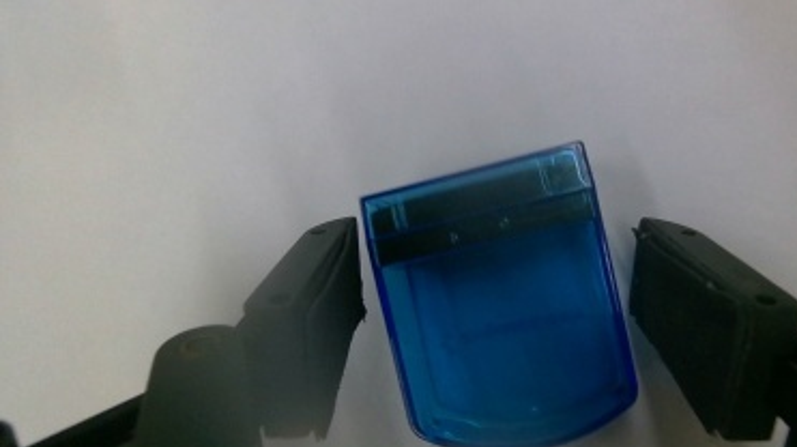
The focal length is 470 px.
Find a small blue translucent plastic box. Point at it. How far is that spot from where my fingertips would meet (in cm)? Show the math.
Where the fingertips would meet: at (491, 248), depth ≈ 11.2 cm
Small blue translucent plastic box: at (488, 243), depth ≈ 8.1 cm
Forward = object depth − fingertip depth = 8.1 − 11.2 = -3.1 cm
Right of the fingertips ≈ -0.3 cm
Down from the fingertips ≈ -0.3 cm
Straight-line distance = √(forward² + right² + down²) = √((-3.1)² + (-0.3)² + (-0.3)²) = 3.1 cm
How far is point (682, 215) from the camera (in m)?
0.106
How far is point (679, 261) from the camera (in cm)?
7.6
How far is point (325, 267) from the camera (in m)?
0.080
